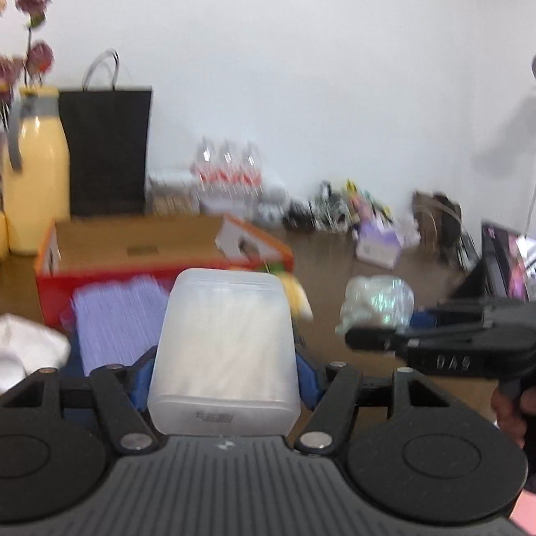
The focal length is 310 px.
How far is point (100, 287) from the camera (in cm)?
29.7
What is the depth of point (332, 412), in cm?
7.2
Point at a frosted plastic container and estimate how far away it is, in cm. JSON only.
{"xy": [225, 377], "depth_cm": 11.4}
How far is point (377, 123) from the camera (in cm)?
90.4
